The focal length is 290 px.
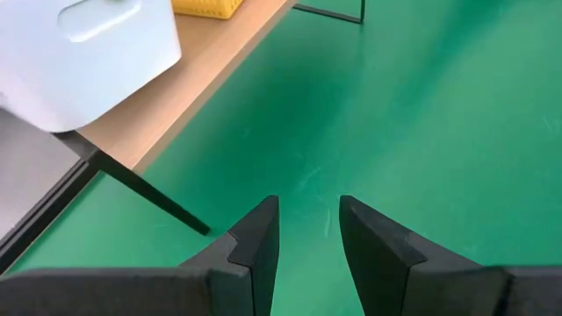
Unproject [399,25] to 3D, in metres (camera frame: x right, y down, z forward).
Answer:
(0.188, -0.218, 0.455)

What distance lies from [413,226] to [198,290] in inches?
12.39

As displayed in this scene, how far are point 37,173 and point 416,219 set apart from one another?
1.824 feet

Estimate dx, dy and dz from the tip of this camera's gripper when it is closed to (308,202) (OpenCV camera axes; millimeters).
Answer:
(20, 31, 232)

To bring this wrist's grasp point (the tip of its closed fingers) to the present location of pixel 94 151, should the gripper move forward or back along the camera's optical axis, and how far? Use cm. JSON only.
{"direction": "forward", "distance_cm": 7.5}

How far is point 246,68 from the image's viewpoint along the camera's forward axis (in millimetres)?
475

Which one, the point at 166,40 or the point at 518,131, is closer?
the point at 166,40

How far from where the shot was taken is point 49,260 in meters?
0.37

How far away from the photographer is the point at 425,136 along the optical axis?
35.4 cm

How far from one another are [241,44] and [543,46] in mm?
416

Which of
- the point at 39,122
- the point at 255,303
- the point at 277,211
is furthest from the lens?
the point at 39,122

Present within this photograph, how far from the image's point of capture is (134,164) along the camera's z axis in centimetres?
21.4

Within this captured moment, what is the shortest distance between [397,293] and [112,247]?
1.284 feet

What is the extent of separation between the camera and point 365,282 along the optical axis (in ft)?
0.26

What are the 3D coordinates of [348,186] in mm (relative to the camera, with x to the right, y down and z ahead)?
(78, 31, 341)

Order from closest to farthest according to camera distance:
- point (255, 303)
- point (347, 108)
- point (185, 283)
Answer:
1. point (185, 283)
2. point (255, 303)
3. point (347, 108)

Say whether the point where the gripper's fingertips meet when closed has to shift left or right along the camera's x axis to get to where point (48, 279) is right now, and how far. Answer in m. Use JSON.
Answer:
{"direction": "left", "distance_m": 0.039}

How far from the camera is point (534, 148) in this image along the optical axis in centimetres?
32.1

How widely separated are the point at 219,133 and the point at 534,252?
39.0cm

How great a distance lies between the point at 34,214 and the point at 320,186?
408 millimetres

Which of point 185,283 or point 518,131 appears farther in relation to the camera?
point 518,131

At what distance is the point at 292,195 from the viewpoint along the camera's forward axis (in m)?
0.35

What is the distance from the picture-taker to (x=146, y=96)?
247mm

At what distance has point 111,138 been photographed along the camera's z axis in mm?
232

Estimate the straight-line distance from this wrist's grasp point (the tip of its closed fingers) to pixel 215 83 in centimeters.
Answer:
17.9

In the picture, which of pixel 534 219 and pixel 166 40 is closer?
pixel 166 40

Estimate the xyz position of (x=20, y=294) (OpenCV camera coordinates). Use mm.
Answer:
(-32, 16, 35)
